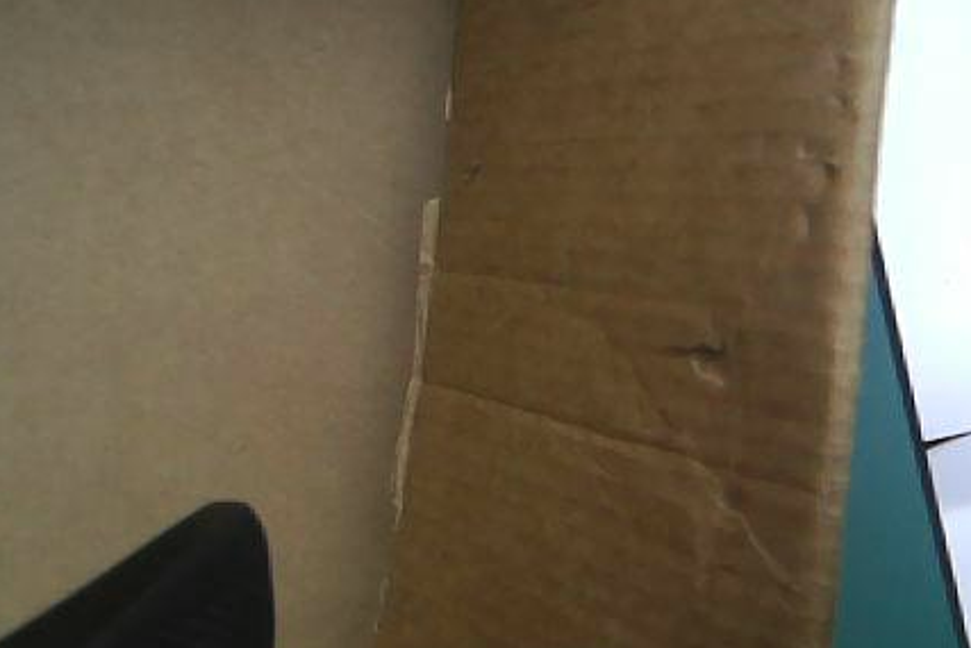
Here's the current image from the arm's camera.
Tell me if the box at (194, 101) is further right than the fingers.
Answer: No.
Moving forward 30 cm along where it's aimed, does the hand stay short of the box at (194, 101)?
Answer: No.
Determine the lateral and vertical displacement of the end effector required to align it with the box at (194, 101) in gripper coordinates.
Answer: Left 9.4 cm, then up 2.7 cm.
